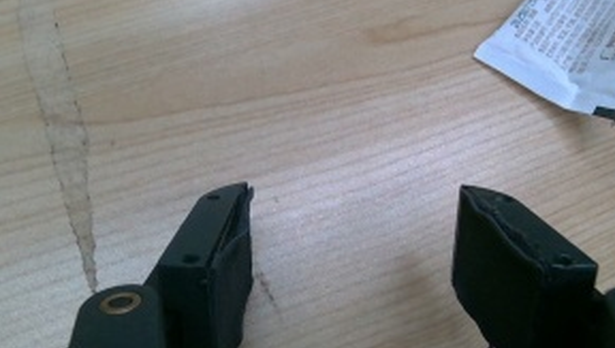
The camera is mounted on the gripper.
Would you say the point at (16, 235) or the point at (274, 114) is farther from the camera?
The point at (274, 114)

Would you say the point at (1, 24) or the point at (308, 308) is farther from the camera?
The point at (1, 24)

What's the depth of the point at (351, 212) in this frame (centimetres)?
12.2 cm

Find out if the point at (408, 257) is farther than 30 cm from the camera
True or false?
False

